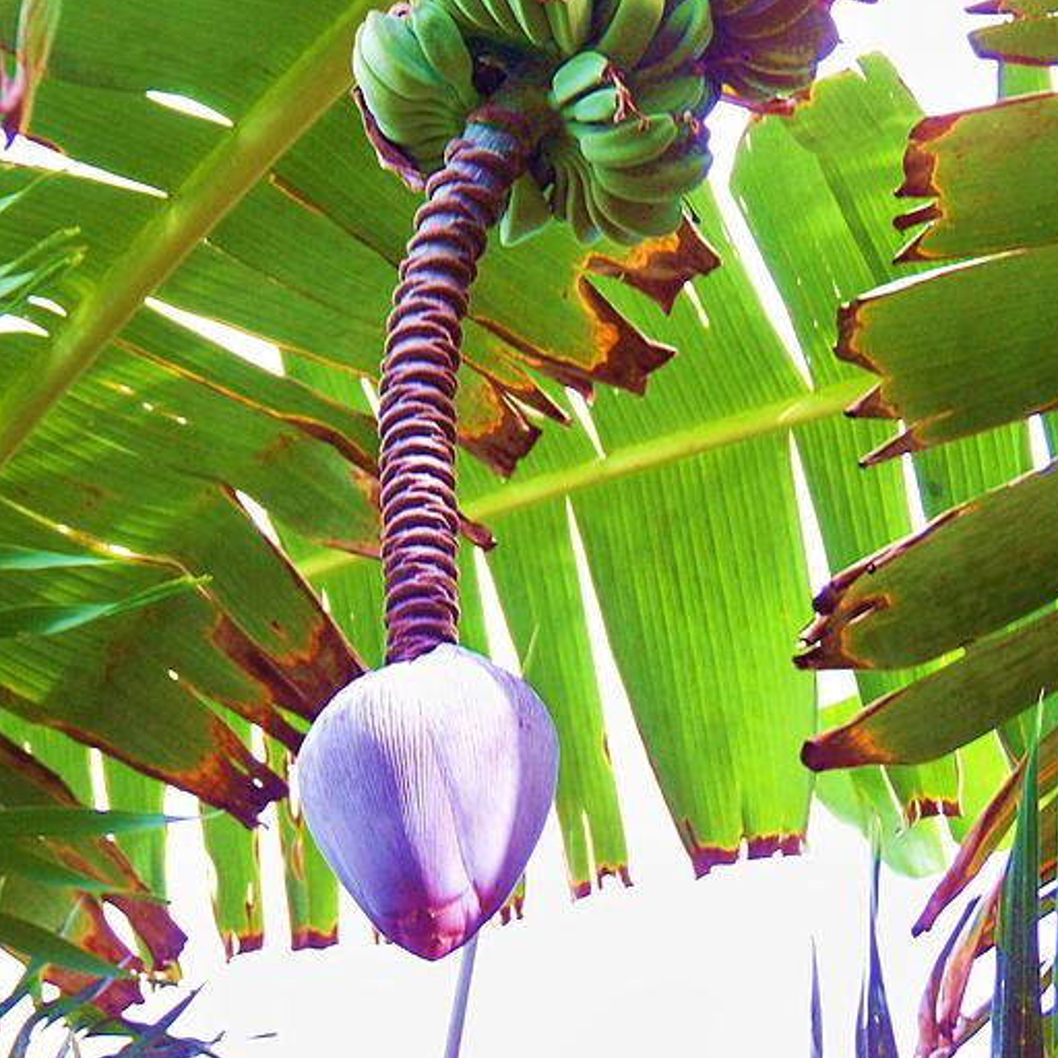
> Grasp planning: width of the banana flower bud?
A. 16 cm
B. 24 cm
A.
> Please compute the straight-line distance between the banana flower bud at (430, 792) and the curved fruit stem at (432, 381).
A. 29 cm
B. 123 cm
C. 60 cm
A.
> The curved fruit stem at (432, 381) less wide than 12 cm?
A. No
B. Yes
B.
> gripper aperture needed for the leaf midrib at (641, 459)?
A. 4 cm
B. 5 cm
A.
> Of the curved fruit stem at (432, 381) and the leaf midrib at (641, 459), which is a longer way from the camera?
A. the curved fruit stem
B. the leaf midrib
B.
